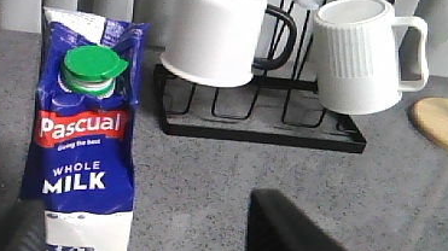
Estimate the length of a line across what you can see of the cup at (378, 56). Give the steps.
Physical span ≈ 10.6 cm
Edges: (314, 56), (425, 56)
Apparent span = 425 - 314 = 111 px
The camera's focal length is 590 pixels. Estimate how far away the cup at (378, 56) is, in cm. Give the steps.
Depth = focal length · physical span / apparent span = 590 · 10.6 / 111 = 56.3 cm
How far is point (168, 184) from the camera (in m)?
0.552
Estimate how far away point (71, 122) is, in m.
0.321
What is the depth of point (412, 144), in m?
0.694
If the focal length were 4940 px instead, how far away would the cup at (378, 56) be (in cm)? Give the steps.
Depth = focal length · physical span / apparent span = 4940 · 10.6 / 111 = 471.7 cm
